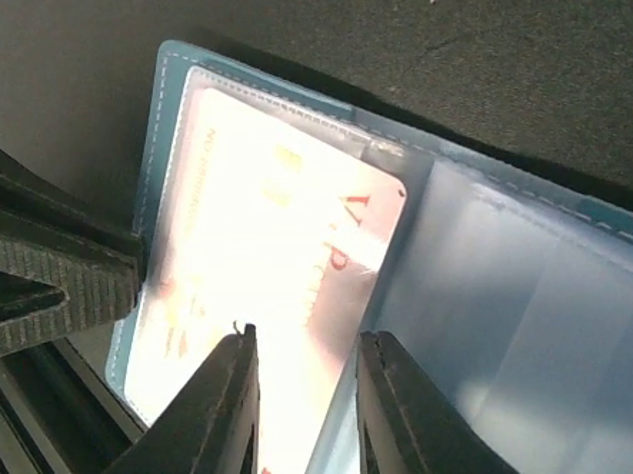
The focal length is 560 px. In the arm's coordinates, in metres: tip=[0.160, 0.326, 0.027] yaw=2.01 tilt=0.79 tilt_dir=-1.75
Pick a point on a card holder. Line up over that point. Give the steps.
Card holder: at (585, 330)
Spot straight below the gripper: (344, 344)
Error right in the image ≈ 0.039 m
Error up in the image ≈ 0.008 m
Image right, in the arm's axes = (cos(yaw), sin(yaw)) = (cos(2.01), sin(2.01)) = (-0.425, 0.905)
Image up, in the arm's axes = (-sin(yaw), cos(yaw)) = (-0.905, -0.425)
Move = error right * image right + error up * image up = 0.039 * (-0.425, 0.905) + 0.008 * (-0.905, -0.425) = (-0.024, 0.032) m
Goal = tip + move = (0.160, 0.326) + (-0.024, 0.032) = (0.136, 0.358) m
Length of the move = sqrt((-0.024)^2 + 0.032^2) = 0.040 m
Lined up already (within 0.02 m)? 0.040 >= 0.02, so no
